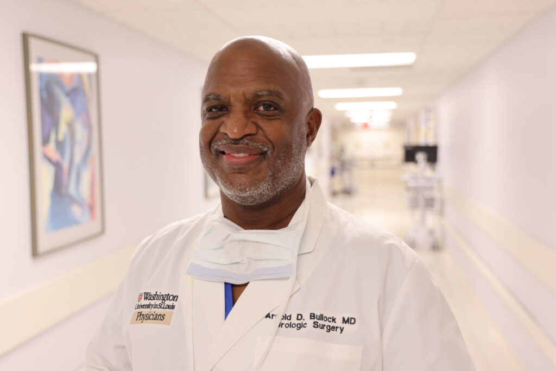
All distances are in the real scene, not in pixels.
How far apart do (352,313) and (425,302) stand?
16 cm

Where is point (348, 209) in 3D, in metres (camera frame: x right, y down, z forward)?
(1.59, 0.55, 11.80)

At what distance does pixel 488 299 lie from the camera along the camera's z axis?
4.94 m

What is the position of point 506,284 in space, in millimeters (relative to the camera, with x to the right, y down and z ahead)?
(1919, 833, 4363)

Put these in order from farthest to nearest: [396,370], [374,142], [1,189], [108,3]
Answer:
[374,142] > [108,3] > [1,189] > [396,370]

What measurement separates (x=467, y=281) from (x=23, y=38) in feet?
17.0

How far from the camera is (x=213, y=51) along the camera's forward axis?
4785 millimetres

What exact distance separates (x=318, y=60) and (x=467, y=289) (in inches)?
116

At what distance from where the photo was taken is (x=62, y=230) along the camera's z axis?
2.99 m

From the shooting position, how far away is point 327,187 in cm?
1678

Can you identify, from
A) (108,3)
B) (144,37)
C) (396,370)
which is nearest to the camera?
(396,370)

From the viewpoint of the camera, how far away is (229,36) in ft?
13.2

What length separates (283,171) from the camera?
124cm

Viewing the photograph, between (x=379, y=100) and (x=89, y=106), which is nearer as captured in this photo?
(x=89, y=106)

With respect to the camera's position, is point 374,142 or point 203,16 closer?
point 203,16

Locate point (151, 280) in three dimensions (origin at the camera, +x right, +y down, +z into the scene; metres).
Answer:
(-0.33, 0.25, 1.35)

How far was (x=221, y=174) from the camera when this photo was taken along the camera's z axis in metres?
1.26

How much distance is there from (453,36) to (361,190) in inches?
526

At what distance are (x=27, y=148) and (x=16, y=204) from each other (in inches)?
11.6

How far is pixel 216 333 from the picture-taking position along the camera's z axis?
1.21 m

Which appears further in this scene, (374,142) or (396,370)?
(374,142)

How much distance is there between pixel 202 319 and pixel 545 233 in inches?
112

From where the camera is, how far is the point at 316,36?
4070 millimetres
